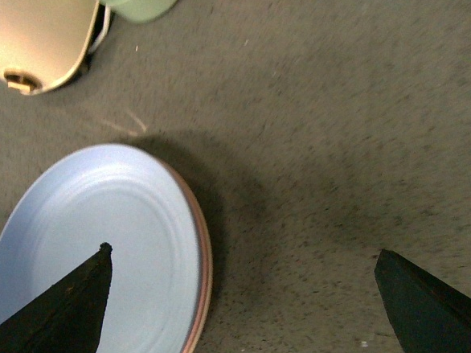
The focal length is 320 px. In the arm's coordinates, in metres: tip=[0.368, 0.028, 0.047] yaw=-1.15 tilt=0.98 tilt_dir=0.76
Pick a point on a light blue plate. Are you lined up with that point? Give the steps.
Light blue plate: pixel (129, 223)
Spot straight below the gripper: (317, 290)
Error right in the image ≈ -0.151 m
Error up in the image ≈ 0.058 m
Image right, in the arm's axes = (cos(yaw), sin(yaw)) = (cos(-1.15), sin(-1.15)) = (0.408, -0.913)
Image up, in the arm's axes = (-sin(yaw), cos(yaw)) = (0.913, 0.408)
Move = error right · image right + error up · image up = -0.151 · (0.408, -0.913) + 0.058 · (0.913, 0.408) = (-0.009, 0.162) m
Goal = tip + move = (0.368, 0.028) + (-0.009, 0.162) = (0.359, 0.190) m
Length of the move = √((-0.009)² + 0.162²) = 0.162 m
Lined up (within 0.02 m)? 0.162 ≥ 0.02, so no
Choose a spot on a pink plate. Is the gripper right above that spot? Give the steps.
Pink plate: pixel (204, 263)
Spot straight below the gripper: (317, 290)
Error right in the image ≈ -0.070 m
Error up in the image ≈ 0.018 m
Image right, in the arm's axes = (cos(yaw), sin(yaw)) = (cos(-1.15), sin(-1.15)) = (0.408, -0.913)
Image up, in the arm's axes = (-sin(yaw), cos(yaw)) = (0.913, 0.408)
Move = error right · image right + error up · image up = -0.070 · (0.408, -0.913) + 0.018 · (0.913, 0.408) = (-0.012, 0.071) m
Goal = tip + move = (0.368, 0.028) + (-0.012, 0.071) = (0.356, 0.099) m
Length of the move = √((-0.012)² + 0.071²) = 0.072 m
Lined up (within 0.02 m)? 0.072 ≥ 0.02, so no
